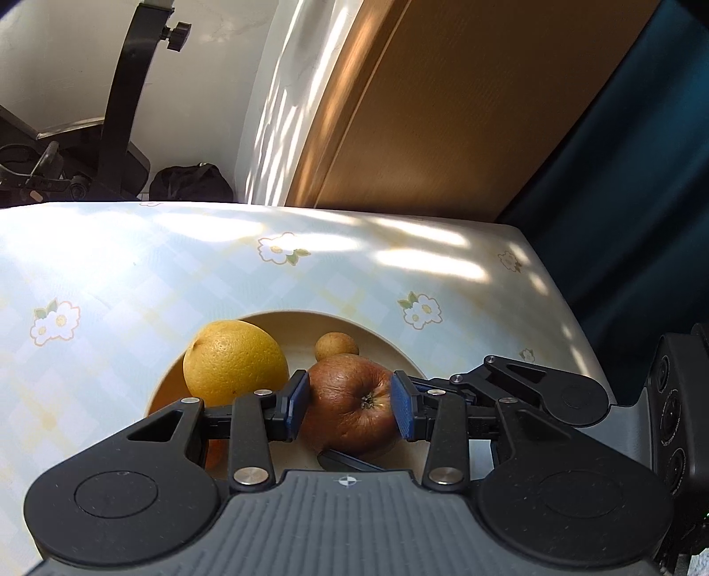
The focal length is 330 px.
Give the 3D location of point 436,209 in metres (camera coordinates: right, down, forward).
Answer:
(0.119, -0.124, 0.432)

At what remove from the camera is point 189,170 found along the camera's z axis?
834 mm

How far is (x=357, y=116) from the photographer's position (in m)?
0.277

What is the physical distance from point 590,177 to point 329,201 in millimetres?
399

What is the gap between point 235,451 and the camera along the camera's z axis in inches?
2.67

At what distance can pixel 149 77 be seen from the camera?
1.891 feet

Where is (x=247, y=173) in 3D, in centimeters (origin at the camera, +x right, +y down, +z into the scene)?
(-24.6, -30.7, 73.5)

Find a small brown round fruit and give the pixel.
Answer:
(337, 348)

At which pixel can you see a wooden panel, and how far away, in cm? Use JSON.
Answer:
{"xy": [443, 111], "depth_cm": 28.9}

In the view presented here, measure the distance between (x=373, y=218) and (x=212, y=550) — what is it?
351 mm

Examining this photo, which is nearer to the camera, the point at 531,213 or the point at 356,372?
the point at 356,372

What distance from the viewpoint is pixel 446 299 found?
32.2 cm

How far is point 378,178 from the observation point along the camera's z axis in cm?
35.5

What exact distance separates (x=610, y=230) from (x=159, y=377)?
58.6 centimetres

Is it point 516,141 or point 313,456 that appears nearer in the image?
point 313,456

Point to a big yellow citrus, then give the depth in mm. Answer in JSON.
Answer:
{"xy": [235, 363], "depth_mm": 154}

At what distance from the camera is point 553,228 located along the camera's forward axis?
1.547 feet

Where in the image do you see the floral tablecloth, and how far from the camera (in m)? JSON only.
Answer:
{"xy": [222, 275], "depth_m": 0.245}

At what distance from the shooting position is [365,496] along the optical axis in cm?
5.4

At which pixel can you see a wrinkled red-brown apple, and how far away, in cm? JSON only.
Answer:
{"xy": [350, 412], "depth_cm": 15.1}

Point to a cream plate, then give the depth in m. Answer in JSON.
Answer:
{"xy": [390, 346], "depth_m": 0.231}

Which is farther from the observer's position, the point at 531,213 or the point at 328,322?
the point at 531,213

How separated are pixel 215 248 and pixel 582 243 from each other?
1.721 ft
